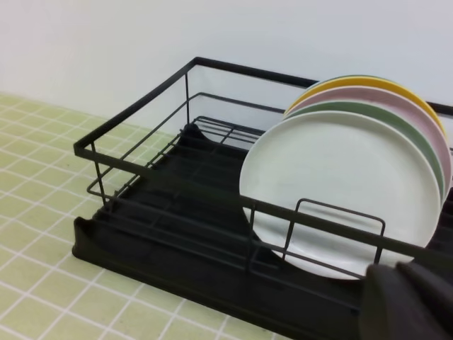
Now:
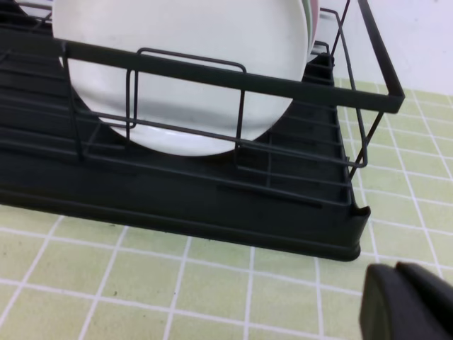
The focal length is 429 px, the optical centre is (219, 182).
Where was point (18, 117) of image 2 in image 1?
[200, 229]
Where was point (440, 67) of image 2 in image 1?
out of view
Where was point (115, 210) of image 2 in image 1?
[267, 319]
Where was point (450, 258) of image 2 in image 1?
out of view
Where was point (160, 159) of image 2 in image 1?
[303, 277]
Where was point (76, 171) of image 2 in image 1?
[240, 280]
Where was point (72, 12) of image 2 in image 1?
[254, 167]
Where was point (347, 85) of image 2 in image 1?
out of view
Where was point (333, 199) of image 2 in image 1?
out of view
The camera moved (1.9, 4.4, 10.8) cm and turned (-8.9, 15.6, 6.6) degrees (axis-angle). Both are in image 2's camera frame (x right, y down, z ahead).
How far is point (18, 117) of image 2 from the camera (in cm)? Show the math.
Same point in image 1: (200, 229)
Lens distortion: small
Without the rotation = (200, 229) rotated by (8.9, -15.6, -6.6) degrees = (81, 171)
Disparity in x = 81 - 18 = 63 px
Pixels from centre = 81 - 219 = -138 px
Depth = (focal length * move right - pixels from centre * move ahead) / disparity = (429 * 1.9 - (-138) * 10.8) / 63 = (815.1 - (-1490.4)) / 63 = 2305.5 / 63 = 36.6 cm
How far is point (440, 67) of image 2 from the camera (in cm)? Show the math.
Same point in image 1: out of view, so can't triangulate
Depth by eye: about 54.6 cm
